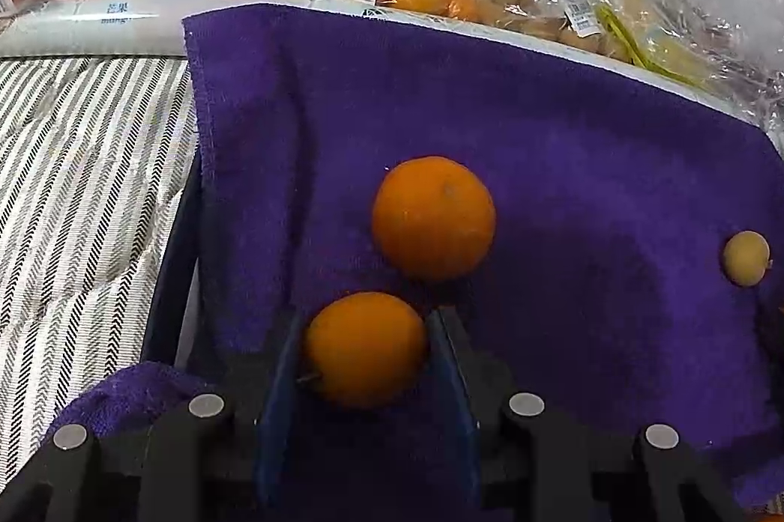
Q: Let's figure out how wide the round orange fruit at 366,344 is.
A: 3.1 centimeters
Q: In this picture, how far from the camera is the round orange fruit at 366,344?
A: 11.0 centimeters
